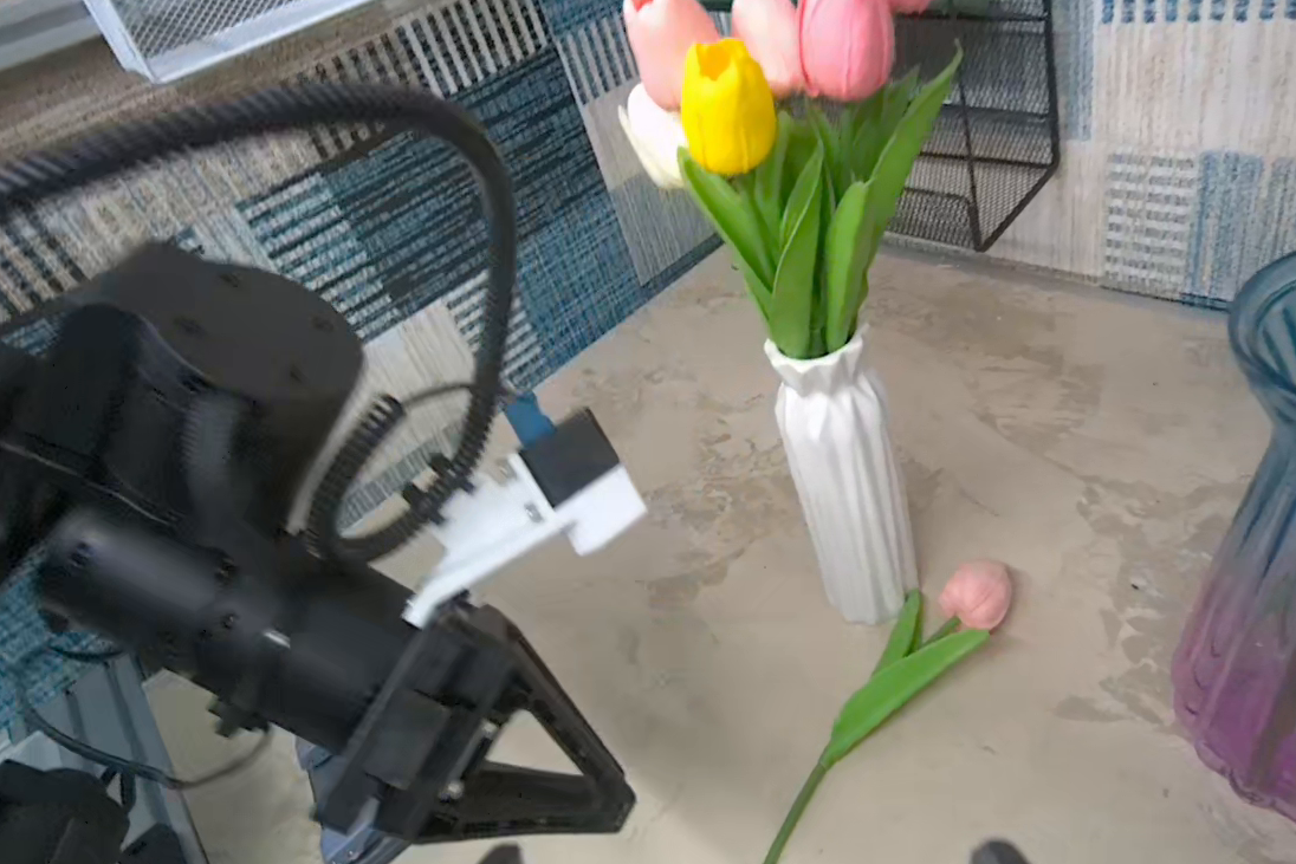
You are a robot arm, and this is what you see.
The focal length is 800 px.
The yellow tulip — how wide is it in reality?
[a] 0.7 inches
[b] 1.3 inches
b
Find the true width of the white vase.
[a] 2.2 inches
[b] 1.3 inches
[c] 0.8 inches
a
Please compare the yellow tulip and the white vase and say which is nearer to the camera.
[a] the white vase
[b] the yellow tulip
b
